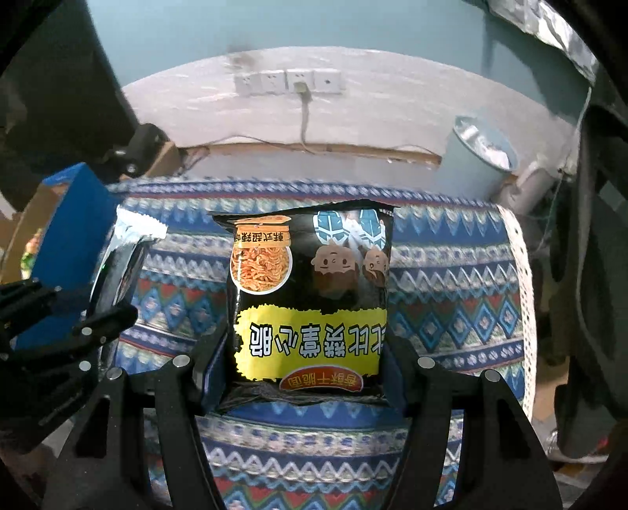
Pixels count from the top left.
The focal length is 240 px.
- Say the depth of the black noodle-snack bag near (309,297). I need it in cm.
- 8.9 centimetres
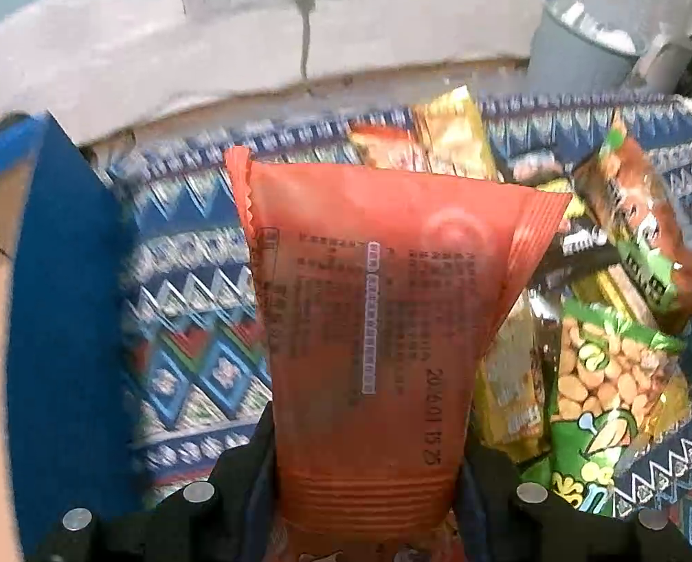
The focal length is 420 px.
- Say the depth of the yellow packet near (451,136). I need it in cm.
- 25.4 centimetres
